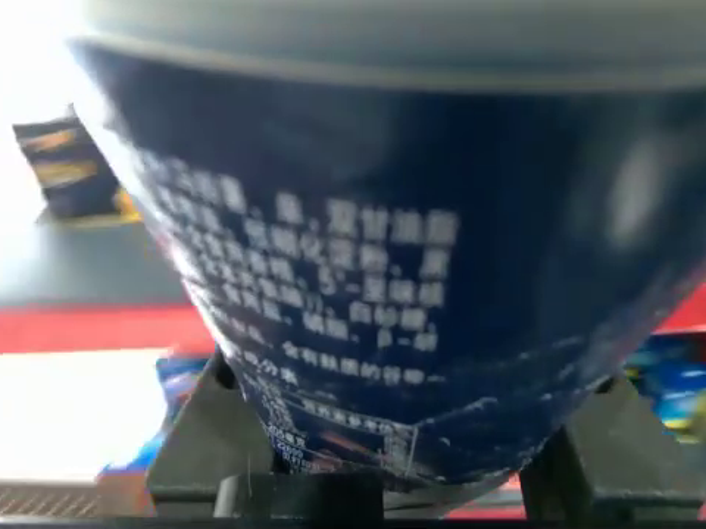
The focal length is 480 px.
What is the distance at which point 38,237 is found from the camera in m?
0.389

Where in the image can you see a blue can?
[444, 221]

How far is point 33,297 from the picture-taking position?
0.354 m

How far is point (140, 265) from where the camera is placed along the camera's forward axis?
0.382 meters

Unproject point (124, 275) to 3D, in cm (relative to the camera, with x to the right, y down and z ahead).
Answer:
(-17.8, 0.9, 37.3)

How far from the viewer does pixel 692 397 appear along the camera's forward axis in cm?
63.9

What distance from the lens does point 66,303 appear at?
0.356 m

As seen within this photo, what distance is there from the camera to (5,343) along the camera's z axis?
0.363 meters

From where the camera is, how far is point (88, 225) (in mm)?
403

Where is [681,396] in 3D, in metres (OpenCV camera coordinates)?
(0.443, 0.178, 0.637)

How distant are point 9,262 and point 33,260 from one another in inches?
0.68

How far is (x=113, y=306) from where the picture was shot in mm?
357
